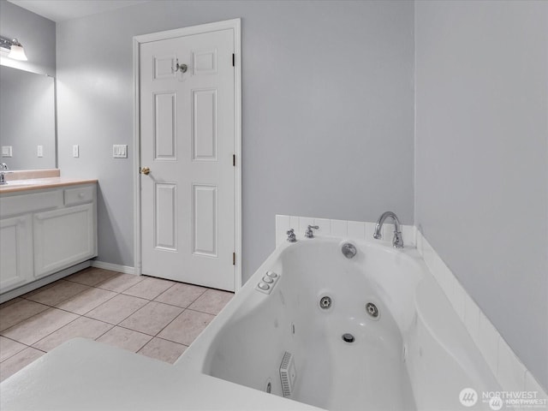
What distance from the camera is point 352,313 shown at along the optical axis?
1612 mm

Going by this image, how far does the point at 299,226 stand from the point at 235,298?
1.08m

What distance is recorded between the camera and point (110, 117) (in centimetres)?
259

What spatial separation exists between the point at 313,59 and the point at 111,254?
2452mm

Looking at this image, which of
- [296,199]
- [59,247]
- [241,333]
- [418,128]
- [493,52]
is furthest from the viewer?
[59,247]

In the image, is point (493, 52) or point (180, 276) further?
point (180, 276)

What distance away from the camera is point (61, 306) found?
2078 mm

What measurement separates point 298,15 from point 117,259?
2.54m

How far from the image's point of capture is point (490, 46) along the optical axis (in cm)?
74

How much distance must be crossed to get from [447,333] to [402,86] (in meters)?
1.45

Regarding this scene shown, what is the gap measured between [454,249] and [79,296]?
2.53 m

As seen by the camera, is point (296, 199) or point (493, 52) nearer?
point (493, 52)

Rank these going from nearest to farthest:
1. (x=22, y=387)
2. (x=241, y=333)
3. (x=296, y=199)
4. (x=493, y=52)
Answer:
(x=22, y=387) < (x=493, y=52) < (x=241, y=333) < (x=296, y=199)

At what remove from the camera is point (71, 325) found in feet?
6.02

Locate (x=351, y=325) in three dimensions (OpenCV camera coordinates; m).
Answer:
(0.42, 0.65, 1.56)

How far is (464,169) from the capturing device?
935 millimetres

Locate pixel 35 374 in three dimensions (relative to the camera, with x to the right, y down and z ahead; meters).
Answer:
(-0.47, 0.33, 0.57)

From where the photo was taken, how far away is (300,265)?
1.70 metres

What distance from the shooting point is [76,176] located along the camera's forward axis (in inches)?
110

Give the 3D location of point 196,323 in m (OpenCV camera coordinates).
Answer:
(-0.51, 0.77, 1.88)

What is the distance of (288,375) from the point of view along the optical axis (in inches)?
45.7

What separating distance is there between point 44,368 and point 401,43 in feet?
7.04

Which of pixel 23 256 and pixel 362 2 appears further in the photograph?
pixel 23 256
